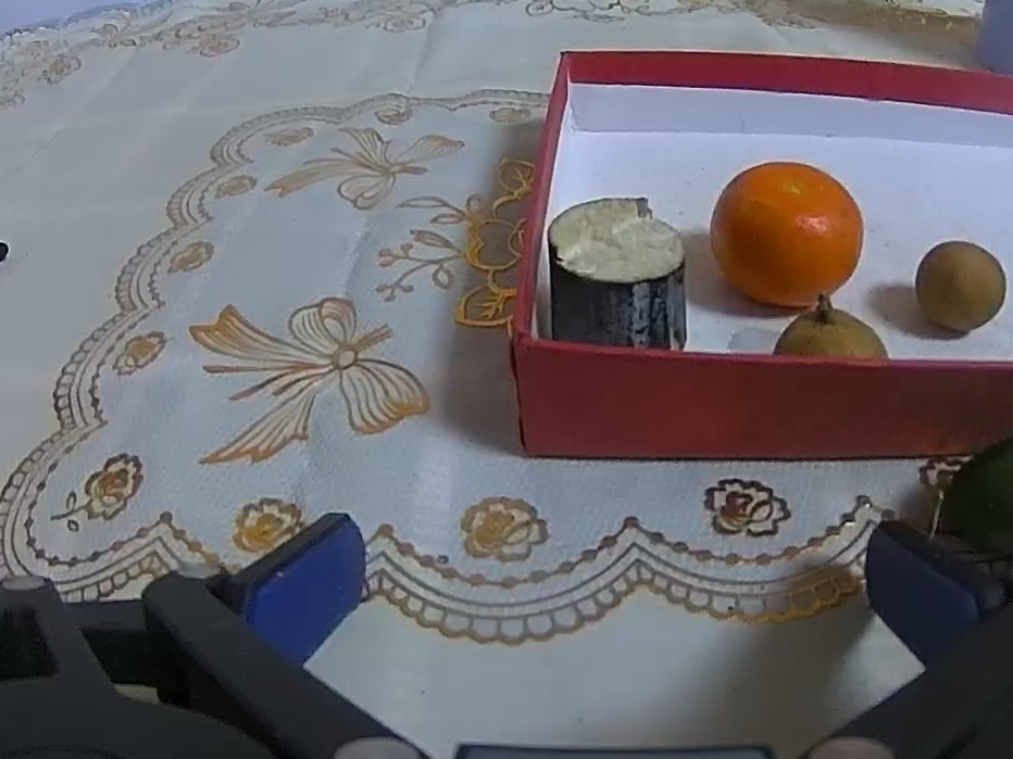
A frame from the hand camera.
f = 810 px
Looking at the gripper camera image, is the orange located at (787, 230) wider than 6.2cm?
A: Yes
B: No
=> B
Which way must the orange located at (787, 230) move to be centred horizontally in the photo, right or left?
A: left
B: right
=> A
